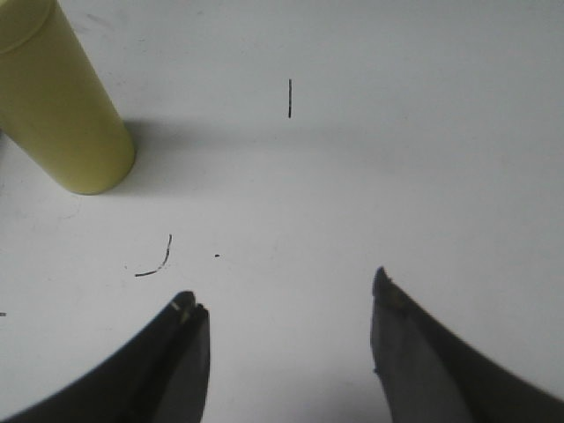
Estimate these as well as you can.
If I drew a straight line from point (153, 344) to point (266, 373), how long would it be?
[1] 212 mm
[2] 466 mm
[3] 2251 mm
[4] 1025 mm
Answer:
[1] 212 mm
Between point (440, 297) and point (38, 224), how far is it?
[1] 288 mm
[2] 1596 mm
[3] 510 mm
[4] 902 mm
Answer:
[1] 288 mm
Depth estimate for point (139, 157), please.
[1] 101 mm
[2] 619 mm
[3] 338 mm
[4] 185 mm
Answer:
[3] 338 mm
